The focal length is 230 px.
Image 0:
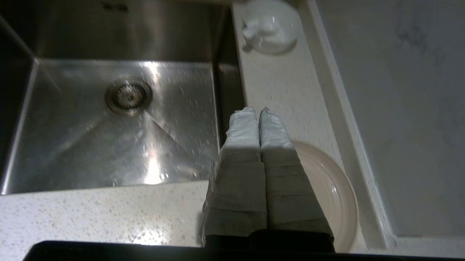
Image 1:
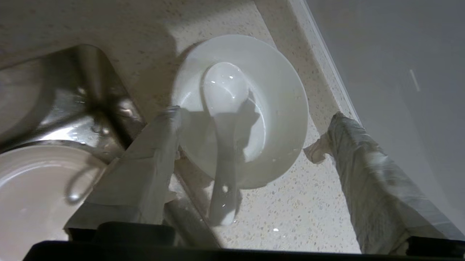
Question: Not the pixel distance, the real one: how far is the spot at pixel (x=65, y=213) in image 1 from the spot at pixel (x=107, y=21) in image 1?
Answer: 29.4 cm

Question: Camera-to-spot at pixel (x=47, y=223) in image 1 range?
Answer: 33.2 cm

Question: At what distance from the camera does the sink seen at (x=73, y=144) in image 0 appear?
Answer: 56.1 cm

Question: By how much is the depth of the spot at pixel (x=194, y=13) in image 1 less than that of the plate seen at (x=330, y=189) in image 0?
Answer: 15.5 cm

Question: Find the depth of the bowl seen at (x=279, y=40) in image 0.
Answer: 48.5 cm

